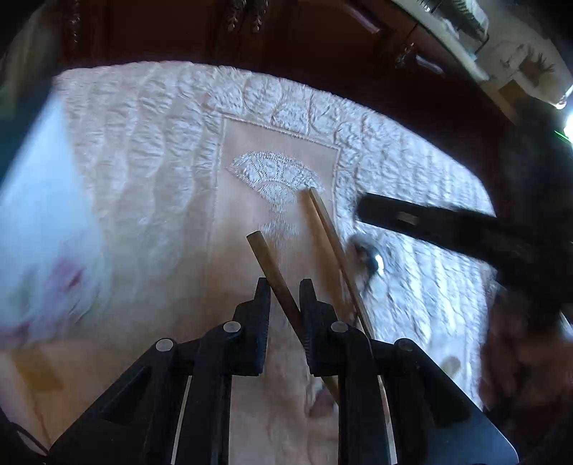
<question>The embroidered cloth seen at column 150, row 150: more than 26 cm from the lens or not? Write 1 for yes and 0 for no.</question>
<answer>0</answer>
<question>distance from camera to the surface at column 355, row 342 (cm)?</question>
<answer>7.0 cm</answer>
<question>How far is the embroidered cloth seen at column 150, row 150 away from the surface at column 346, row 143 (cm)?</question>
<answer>16.5 cm</answer>
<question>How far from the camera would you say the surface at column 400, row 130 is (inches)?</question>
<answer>8.0 in</answer>
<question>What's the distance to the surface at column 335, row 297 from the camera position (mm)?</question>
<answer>155 mm</answer>
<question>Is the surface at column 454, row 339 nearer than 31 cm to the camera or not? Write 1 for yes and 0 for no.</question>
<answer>1</answer>
